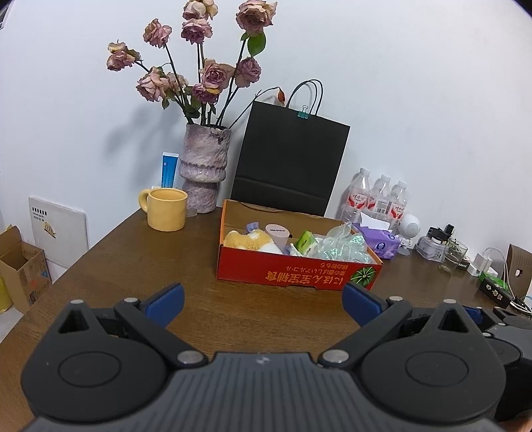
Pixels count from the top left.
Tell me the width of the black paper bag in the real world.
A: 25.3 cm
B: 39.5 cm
A: 25.3 cm
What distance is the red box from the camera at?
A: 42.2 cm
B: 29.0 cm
A: 42.2 cm
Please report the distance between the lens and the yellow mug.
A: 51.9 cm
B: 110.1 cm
A: 51.9 cm
